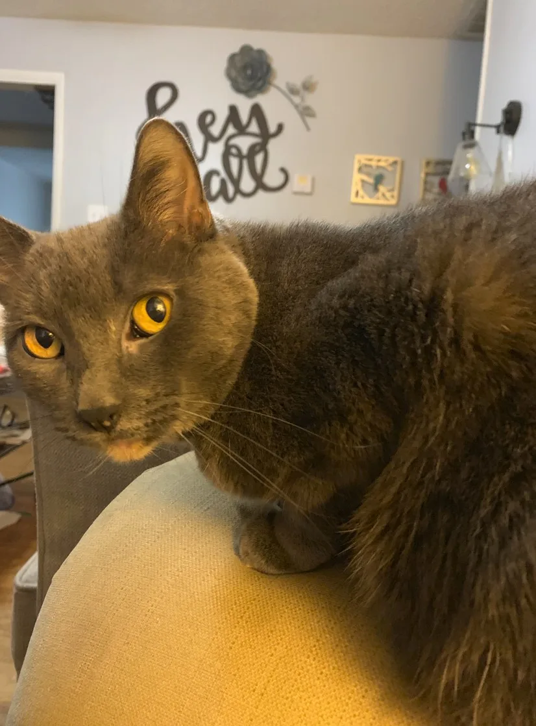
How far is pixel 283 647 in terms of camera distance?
528 mm

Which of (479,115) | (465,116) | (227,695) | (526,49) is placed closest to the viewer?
(227,695)

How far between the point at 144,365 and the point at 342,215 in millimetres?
2790

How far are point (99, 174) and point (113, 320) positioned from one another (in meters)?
2.95

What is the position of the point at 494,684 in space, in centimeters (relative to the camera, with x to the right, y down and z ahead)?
(20, 28, 47)

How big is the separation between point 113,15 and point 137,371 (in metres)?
3.19

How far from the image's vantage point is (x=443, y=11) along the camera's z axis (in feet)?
9.14

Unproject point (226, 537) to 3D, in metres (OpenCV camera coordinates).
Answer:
(-0.05, 0.23, 0.70)

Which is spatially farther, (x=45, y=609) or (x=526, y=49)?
(x=526, y=49)

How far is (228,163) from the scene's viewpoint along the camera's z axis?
314 centimetres

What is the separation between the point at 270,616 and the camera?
56 cm

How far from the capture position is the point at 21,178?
634 cm

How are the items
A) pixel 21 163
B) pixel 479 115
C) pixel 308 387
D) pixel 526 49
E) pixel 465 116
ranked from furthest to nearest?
pixel 21 163 → pixel 465 116 → pixel 479 115 → pixel 526 49 → pixel 308 387

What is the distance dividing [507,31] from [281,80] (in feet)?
4.39

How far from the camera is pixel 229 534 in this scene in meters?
0.71

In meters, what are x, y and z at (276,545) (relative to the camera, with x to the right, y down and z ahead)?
(0.01, 0.22, 0.67)

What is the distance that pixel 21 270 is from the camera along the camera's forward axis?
0.71m

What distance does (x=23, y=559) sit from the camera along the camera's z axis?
1763 mm

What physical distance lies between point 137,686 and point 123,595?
0.10m

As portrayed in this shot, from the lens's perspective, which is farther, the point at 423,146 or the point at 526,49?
the point at 423,146

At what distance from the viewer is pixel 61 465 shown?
0.88m

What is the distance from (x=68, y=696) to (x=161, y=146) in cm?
60

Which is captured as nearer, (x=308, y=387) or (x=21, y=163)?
(x=308, y=387)
